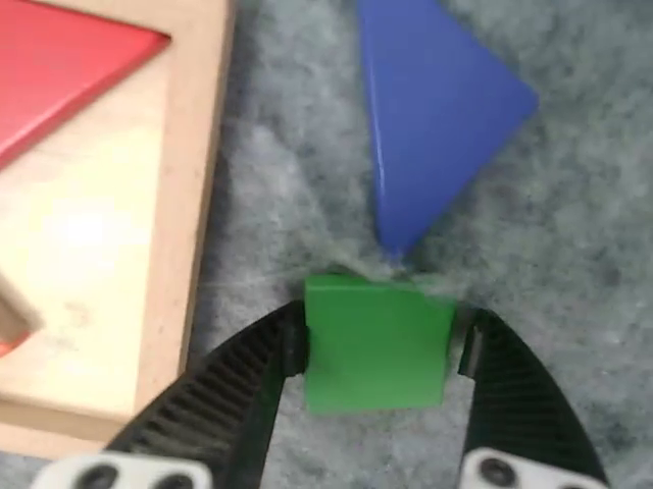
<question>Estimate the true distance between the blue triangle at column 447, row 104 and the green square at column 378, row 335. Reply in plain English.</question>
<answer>The distance is about 6.0 centimeters.</answer>
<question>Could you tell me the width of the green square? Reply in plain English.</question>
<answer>I'd estimate 3.7 centimeters.</answer>
